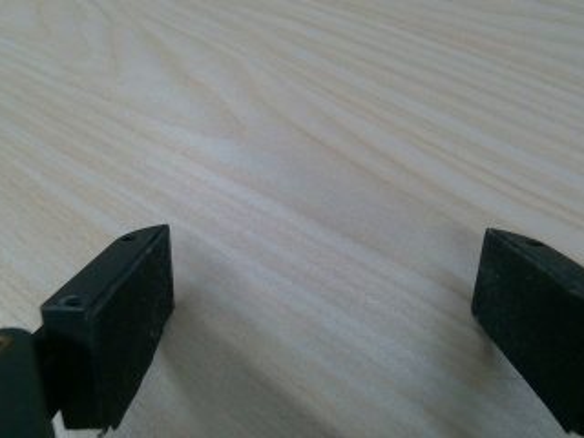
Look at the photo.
> What distance is there between pixel (x=497, y=375) and pixel (x=433, y=400)? I need it in centimetres. Answer in JSON.
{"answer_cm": 1.8}
> Ranking pixel (x=433, y=400) and pixel (x=404, y=141) by distance from the camera, which comes out farther? Answer in JSON.
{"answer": "pixel (x=404, y=141)"}
> In terms of depth, which comes first from the camera: pixel (x=468, y=356) or pixel (x=314, y=115)? Answer in JSON.
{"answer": "pixel (x=468, y=356)"}
